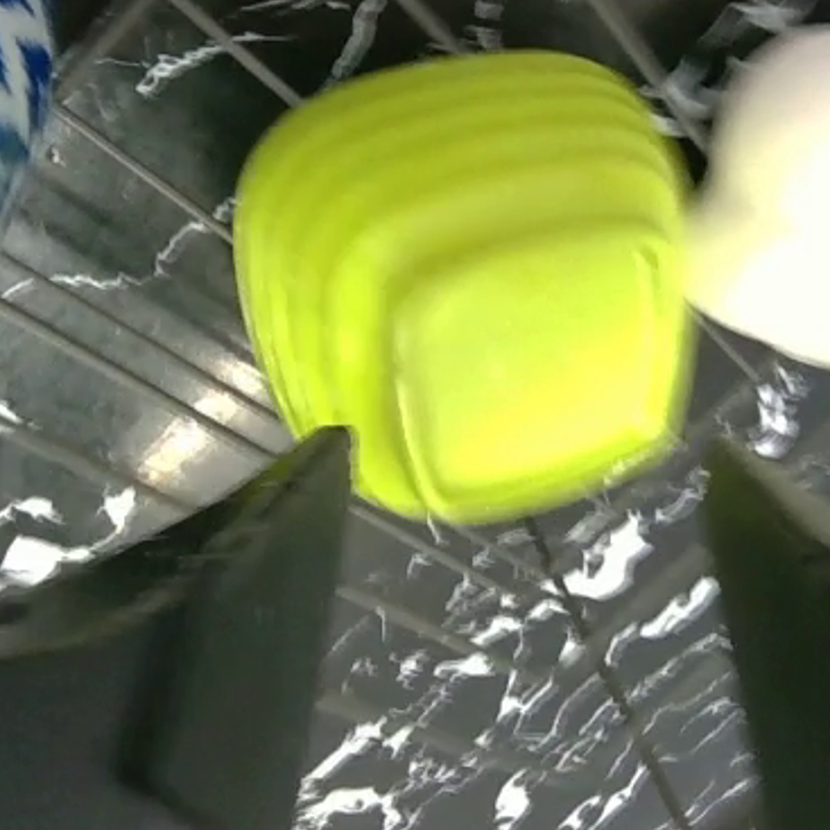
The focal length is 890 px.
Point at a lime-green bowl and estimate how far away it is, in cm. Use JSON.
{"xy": [460, 225], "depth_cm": 15.8}
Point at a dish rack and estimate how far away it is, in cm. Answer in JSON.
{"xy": [12, 462], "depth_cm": 22.0}
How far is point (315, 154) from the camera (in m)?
0.168
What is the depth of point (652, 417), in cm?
19.2
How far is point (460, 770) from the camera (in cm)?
36.1
